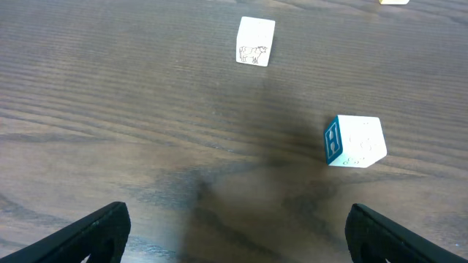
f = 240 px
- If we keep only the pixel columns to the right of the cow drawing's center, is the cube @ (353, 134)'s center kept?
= yes
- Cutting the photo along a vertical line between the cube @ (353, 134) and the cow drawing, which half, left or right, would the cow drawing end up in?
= left
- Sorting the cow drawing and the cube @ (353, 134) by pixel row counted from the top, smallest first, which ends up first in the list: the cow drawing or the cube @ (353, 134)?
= the cow drawing
